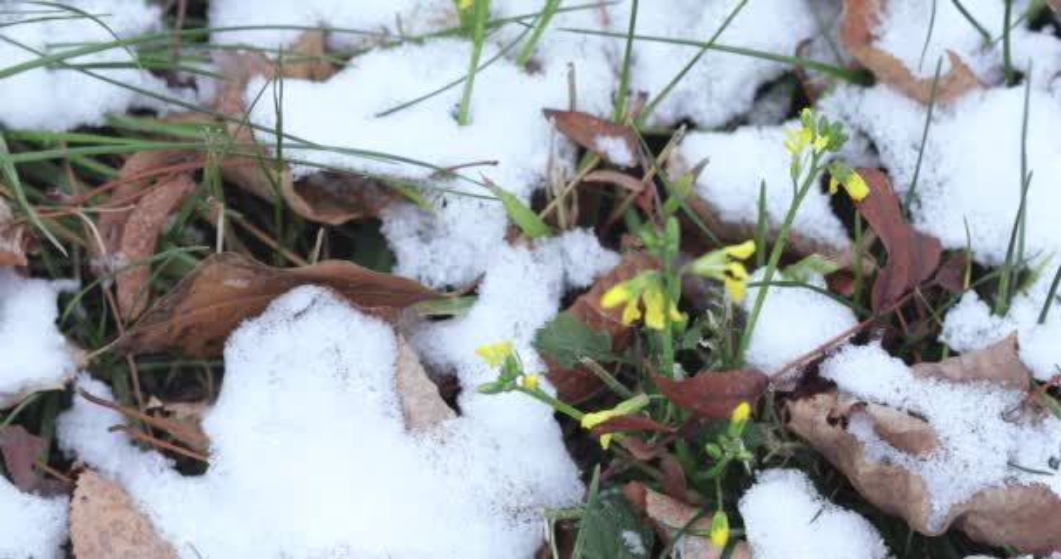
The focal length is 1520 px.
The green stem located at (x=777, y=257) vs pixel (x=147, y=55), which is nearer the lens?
the green stem located at (x=777, y=257)
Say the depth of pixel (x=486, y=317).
41.6 cm
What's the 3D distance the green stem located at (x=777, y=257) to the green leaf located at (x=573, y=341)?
6.3 cm
